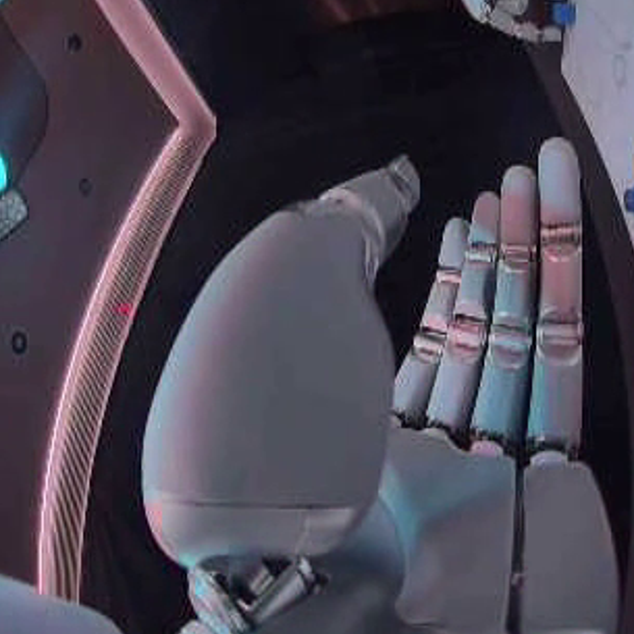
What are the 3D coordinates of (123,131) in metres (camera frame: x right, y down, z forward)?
(-0.999, -0.677, 1.108)

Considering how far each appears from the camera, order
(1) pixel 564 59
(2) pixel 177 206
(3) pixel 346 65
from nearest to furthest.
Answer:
(1) pixel 564 59 → (3) pixel 346 65 → (2) pixel 177 206

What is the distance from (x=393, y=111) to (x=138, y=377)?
1.25m

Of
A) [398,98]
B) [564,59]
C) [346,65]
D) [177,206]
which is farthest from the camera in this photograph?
[177,206]

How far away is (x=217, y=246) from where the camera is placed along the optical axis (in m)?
1.02

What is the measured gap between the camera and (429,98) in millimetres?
702

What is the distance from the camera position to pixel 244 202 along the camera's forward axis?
1.02 m

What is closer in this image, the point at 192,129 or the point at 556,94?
the point at 556,94

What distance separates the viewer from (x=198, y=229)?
114.1 centimetres

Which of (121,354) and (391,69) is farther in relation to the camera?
(121,354)

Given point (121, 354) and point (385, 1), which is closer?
point (385, 1)

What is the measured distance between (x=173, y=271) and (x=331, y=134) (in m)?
0.80

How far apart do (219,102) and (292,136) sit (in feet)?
2.61

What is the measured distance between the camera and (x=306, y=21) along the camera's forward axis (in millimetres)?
969

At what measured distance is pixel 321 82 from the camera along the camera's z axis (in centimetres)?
105.7

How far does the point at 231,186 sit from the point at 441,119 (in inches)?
33.76

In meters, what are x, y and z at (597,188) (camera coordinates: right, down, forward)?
(0.315, -0.107, 0.195)

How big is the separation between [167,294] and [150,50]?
1151mm

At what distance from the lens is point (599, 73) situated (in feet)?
0.44

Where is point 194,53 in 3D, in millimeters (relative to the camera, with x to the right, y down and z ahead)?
(-763, -1157, 1246)

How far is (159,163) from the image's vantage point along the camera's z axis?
1242 millimetres

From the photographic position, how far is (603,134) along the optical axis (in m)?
0.16

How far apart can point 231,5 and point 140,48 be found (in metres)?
0.60
